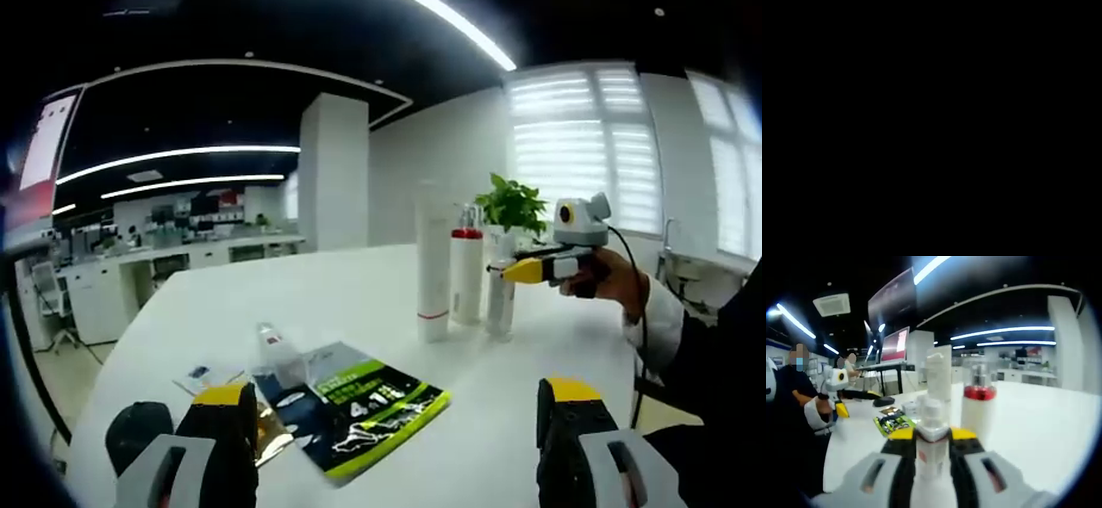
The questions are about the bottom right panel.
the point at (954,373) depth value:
3.108 m
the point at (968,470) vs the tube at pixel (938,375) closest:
the point at (968,470)
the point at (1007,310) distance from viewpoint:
2.293 m
